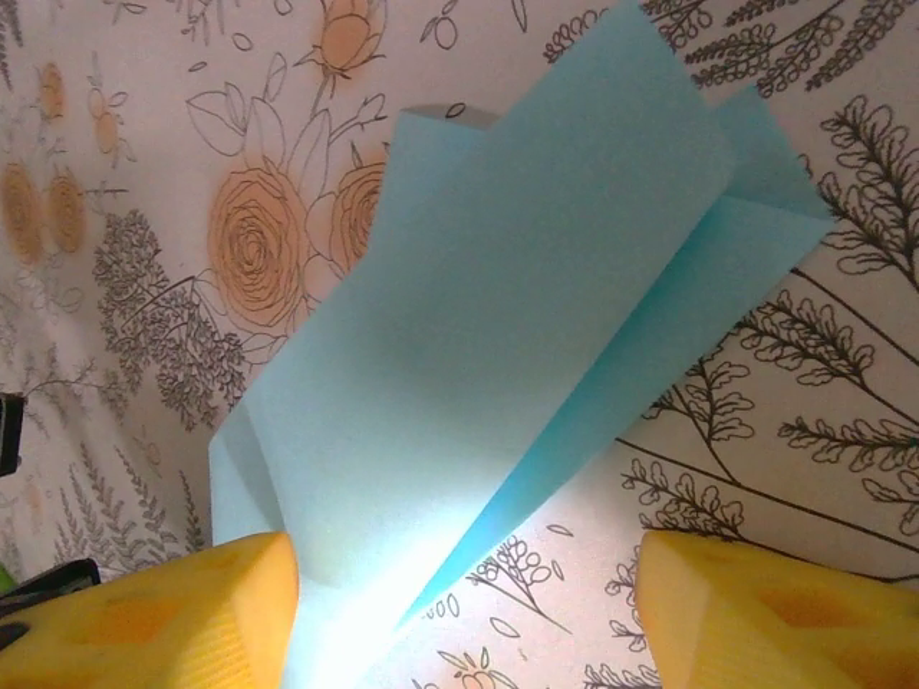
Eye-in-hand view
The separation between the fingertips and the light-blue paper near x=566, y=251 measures 2.1 in.
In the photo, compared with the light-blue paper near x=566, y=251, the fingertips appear lower.
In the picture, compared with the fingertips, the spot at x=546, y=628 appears lower.
